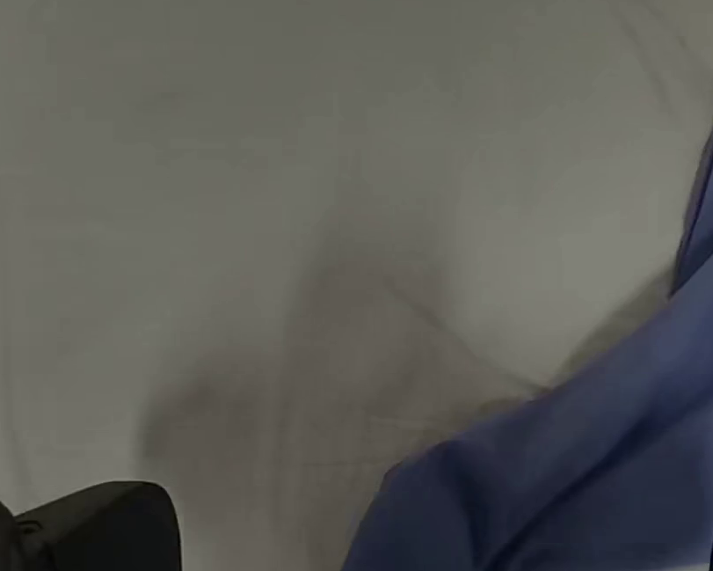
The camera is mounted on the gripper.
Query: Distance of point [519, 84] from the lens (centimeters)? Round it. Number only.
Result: 21
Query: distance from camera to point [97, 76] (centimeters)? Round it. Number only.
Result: 24
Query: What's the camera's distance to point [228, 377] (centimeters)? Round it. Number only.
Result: 15
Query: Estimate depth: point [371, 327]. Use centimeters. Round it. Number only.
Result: 16
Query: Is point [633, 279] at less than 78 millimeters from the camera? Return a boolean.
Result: False
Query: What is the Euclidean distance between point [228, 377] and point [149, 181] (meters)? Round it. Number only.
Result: 0.10
